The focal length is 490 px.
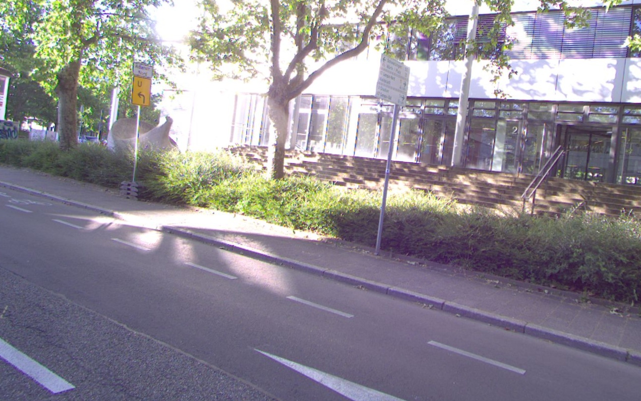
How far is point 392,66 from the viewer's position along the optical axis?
8668 mm

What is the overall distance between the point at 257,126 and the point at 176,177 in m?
18.6

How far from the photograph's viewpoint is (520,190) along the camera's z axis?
1522 centimetres

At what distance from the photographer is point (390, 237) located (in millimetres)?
9364

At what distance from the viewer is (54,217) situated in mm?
10162

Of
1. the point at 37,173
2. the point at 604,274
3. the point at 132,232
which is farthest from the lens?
the point at 37,173

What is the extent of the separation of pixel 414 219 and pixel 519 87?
44.6ft

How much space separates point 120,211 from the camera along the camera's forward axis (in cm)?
1167

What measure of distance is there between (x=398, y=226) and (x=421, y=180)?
26.4 feet

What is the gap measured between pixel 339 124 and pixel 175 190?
24.4 m

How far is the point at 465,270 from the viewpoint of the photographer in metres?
8.34

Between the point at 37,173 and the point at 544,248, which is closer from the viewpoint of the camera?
the point at 544,248

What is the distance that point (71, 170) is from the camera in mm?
16686

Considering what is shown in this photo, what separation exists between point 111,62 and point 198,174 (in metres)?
11.6

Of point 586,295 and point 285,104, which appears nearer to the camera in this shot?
point 586,295

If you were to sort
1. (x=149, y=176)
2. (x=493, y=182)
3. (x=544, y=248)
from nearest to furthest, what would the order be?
(x=544, y=248) < (x=149, y=176) < (x=493, y=182)

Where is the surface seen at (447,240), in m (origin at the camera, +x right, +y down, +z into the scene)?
(2.29, 0.70, 8.63)

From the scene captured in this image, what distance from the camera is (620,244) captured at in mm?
7468

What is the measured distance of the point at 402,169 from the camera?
1848cm

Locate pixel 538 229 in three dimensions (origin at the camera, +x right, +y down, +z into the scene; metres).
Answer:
(4.09, 0.52, 8.81)

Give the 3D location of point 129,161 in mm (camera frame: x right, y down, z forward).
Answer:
(-5250, -1080, 14339)

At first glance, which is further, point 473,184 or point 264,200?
point 473,184

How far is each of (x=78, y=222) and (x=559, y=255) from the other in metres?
8.76
